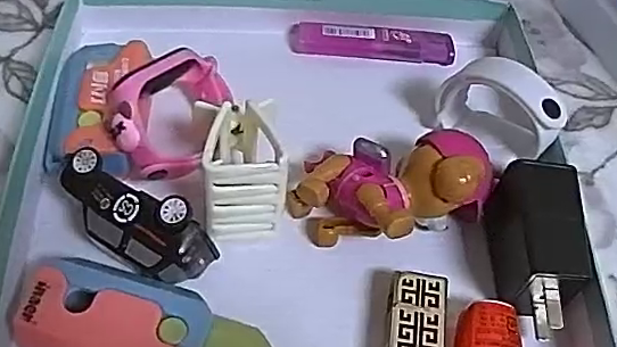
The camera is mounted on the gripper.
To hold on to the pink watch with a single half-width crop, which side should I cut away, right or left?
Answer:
right
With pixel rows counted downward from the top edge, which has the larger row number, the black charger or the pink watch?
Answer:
the black charger
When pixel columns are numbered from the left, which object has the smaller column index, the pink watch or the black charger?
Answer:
the pink watch
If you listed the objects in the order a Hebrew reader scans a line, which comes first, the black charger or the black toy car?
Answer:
the black charger
